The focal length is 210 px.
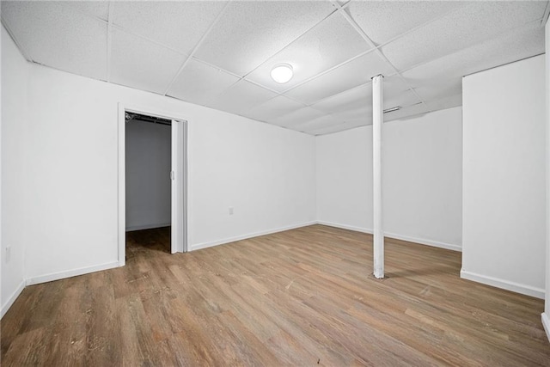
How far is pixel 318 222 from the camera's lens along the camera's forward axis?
209 inches

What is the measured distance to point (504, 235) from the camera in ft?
6.84

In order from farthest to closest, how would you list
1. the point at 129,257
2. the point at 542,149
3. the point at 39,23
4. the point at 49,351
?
the point at 129,257
the point at 542,149
the point at 39,23
the point at 49,351

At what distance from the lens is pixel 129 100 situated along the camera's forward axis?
2.66m

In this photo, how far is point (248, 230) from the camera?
13.0 feet

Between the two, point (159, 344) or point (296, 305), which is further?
point (296, 305)

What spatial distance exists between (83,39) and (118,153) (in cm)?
122

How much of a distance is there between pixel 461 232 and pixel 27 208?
550 cm

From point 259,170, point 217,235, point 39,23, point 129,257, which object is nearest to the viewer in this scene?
point 39,23

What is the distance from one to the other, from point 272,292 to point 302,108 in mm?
2754

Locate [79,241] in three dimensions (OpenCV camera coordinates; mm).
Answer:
(-2205, 659, 2340)

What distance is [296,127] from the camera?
4.61 m

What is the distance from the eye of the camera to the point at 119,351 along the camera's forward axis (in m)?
1.30

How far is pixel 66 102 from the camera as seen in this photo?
2270 millimetres

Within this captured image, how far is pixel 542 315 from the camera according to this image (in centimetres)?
154

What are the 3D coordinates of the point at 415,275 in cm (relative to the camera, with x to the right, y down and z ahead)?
(160, 105, 237)

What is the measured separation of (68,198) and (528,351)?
13.3ft

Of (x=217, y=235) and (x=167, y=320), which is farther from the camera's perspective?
(x=217, y=235)

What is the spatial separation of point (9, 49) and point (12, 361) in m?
2.29

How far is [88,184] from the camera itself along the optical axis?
2.39m

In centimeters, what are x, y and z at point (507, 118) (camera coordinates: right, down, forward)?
(233, -65, 208)

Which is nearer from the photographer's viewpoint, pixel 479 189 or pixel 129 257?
pixel 479 189

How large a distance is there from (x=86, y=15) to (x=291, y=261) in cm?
306
